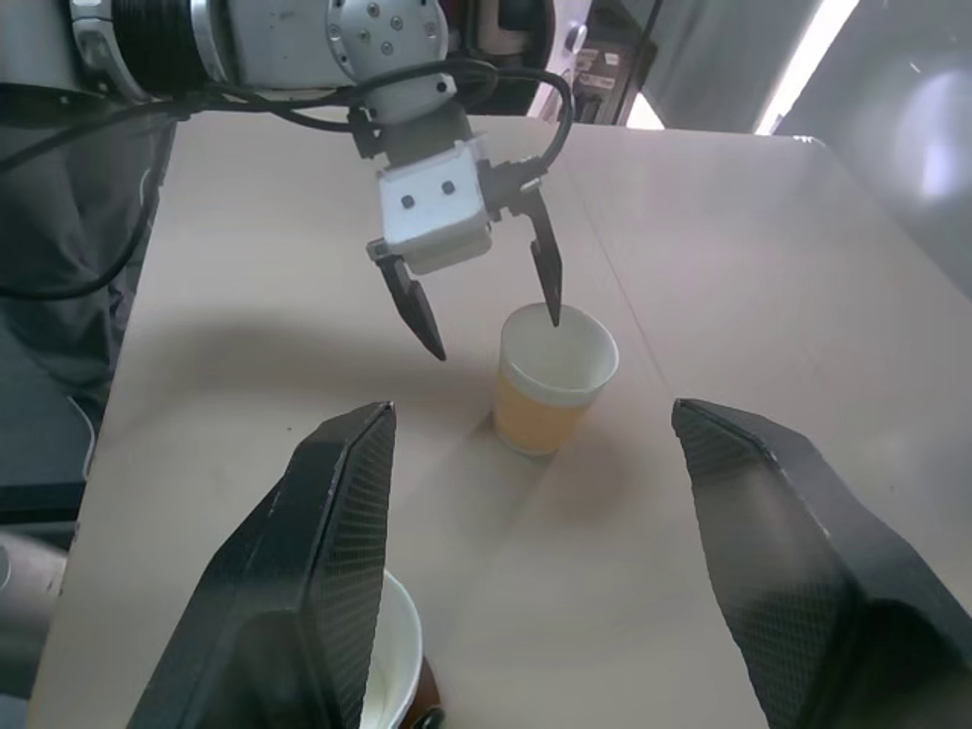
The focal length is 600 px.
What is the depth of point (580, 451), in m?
0.417
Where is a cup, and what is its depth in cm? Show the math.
Position in the image: (574, 368)
Endpoints: (498, 433), (584, 313)
Apparent size = sqrt((584 - 498)**2 + (433 - 313)**2) = 148 px
True size ~ 9.8 cm
Distance = focal length * true size / apparent size = 600 * 9.8 / 148 = 39.7 cm
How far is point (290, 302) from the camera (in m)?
0.457
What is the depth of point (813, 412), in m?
0.486
